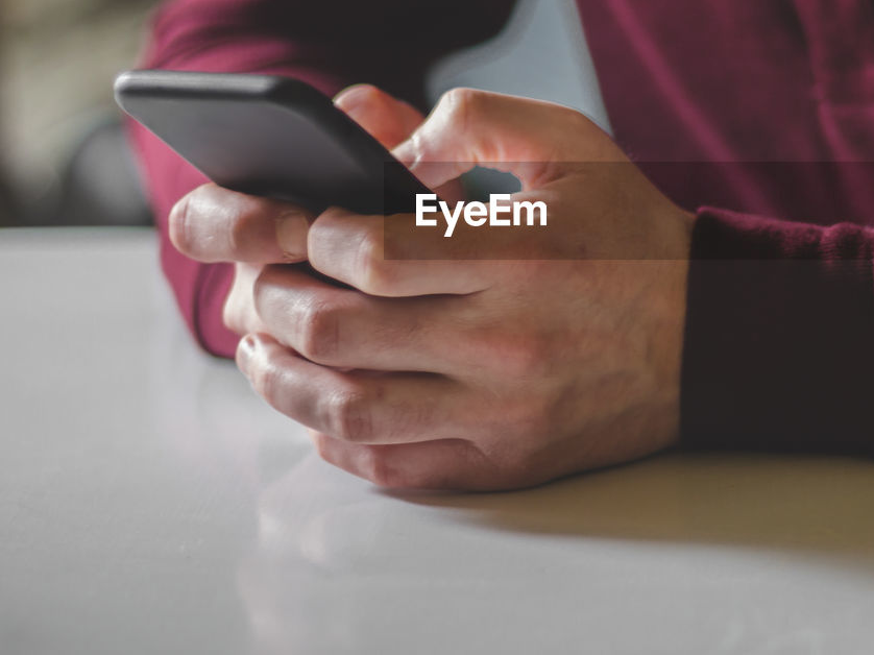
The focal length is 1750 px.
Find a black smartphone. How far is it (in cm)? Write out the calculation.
Location: (268, 138)
Edge pixels: (116, 82), (426, 192)
Apparent size = √((426 - 116)² + (192 - 82)²) = 329 px
Real size ≈ 7.5 cm
Depth = focal length · real size / apparent size = 1750 · 7.5 / 329 = 39.9 cm
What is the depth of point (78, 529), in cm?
40.3
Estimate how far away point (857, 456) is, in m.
0.430
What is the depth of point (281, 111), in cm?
38.1
